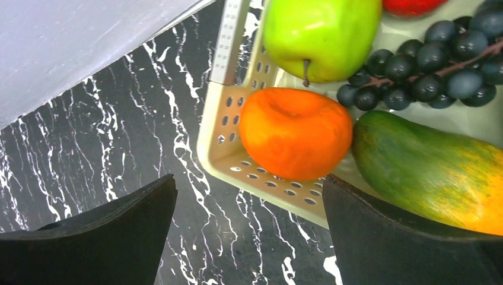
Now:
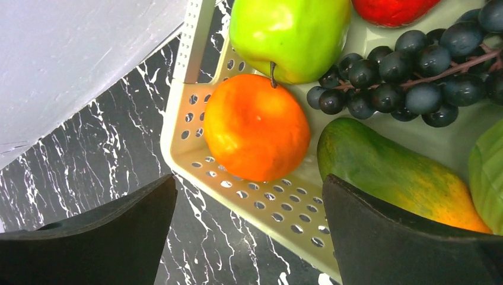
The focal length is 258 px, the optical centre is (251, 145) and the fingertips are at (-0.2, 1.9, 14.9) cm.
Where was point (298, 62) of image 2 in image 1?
[340, 57]
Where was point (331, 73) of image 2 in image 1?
[361, 70]
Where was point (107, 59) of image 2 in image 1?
[112, 33]
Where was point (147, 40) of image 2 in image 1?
[158, 17]
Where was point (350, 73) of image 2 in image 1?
[386, 67]
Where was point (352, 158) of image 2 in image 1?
[394, 145]
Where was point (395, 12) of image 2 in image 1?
[420, 0]
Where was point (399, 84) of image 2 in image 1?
[435, 73]
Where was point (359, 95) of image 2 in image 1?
[395, 88]
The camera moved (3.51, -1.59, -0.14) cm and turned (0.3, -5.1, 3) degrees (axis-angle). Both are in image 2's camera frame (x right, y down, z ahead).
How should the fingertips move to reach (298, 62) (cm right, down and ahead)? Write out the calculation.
Same point in image 1: (340, 57)
Lens distortion: small
With the camera's turn undone = (340, 57) rotated by (-0.3, 5.1, -3) degrees = (361, 50)
Parallax in x = 361 - 298 = 63 px
Pixels from centre = 361 - 251 = 110 px
Depth = (focal length * move right - pixels from centre * move ahead) / parallax = (258 * 3.51 - 110 * (-0.14)) / 63 = (905.58 - (-15.4)) / 63 = 920.98 / 63 = 14.6 cm
Right of the camera = (x - centre x) * depth / focal length = (298 - 251) * 14.6 / 258 = 2.7 cm
Down from the camera = (y - centre y) * depth / focal length = (62 - 145) * 14.6 / 258 = -4.7 cm
Offset = (right, down, depth) - fingertips = (2.7, -4.7, 14.6) - (-0.2, 1.9, 14.9) = (2.9, -6.6, -0.3) cm
Between the fingers? no
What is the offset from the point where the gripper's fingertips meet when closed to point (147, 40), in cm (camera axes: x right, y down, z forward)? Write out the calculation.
Same point in image 1: (158, 17)
Lens distortion: small
With the camera's turn undone = (158, 17) rotated by (-0.3, 5.1, -3) degrees = (177, 27)
Parallax in x = 177 - 147 = 30 px
Pixels from centre = 177 - 251 = -74 px
Depth = (focal length * move right - pixels from centre * move ahead) / parallax = (258 * 3.51 - (-74) * (-0.14)) / 30 = (905.58 - 10.36) / 30 = 895.22 / 30 = 29.8 cm
Right of the camera: about -12.2 cm
Down from the camera: about -12.2 cm
Offset = (right, down, depth) - fingertips = (-12.2, -12.2, 29.8) - (-0.2, 1.9, 14.9) = (-12.0, -14.1, 14.9) cm
Between the fingers? no
